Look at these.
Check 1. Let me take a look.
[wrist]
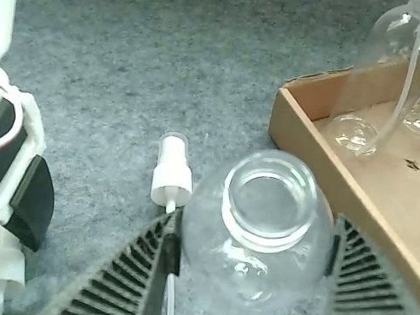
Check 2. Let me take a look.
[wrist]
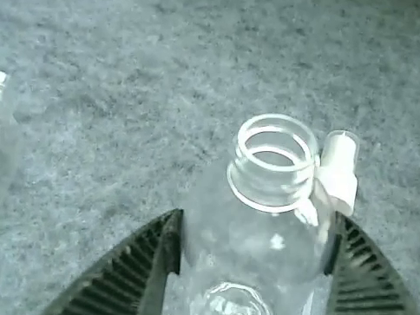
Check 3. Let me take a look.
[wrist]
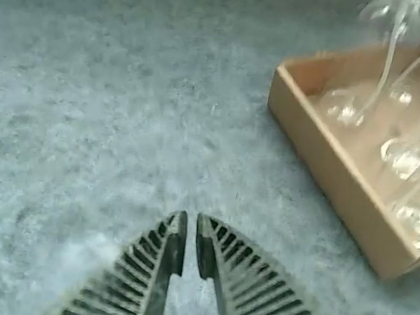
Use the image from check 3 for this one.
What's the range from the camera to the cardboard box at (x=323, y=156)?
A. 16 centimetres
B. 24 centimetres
B
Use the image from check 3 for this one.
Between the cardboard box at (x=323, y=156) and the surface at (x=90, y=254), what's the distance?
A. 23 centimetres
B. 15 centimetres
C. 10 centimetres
B
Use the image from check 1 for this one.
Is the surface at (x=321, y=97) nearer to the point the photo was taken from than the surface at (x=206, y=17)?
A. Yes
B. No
A
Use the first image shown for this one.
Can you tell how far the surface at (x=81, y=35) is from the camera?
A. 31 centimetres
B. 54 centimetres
A
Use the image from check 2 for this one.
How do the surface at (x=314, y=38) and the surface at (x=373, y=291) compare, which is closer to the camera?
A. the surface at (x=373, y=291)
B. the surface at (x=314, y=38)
A
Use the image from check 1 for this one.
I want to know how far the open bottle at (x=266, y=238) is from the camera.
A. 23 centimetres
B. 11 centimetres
B
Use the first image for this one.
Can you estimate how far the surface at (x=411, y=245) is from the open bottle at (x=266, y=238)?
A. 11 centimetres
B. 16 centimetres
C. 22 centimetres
B
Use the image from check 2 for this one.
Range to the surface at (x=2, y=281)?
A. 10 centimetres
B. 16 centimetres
B
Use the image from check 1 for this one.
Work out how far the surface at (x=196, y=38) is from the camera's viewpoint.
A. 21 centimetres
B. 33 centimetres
B
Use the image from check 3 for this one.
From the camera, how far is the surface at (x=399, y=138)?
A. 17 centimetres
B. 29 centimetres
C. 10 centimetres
B
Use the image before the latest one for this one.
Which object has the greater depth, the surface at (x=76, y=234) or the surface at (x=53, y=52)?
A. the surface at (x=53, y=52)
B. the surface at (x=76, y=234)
A
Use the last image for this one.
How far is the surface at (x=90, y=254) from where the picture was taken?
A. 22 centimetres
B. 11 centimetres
A
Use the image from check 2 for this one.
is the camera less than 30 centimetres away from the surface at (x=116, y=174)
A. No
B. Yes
B
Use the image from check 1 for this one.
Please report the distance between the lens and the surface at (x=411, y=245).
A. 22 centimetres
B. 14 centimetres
A
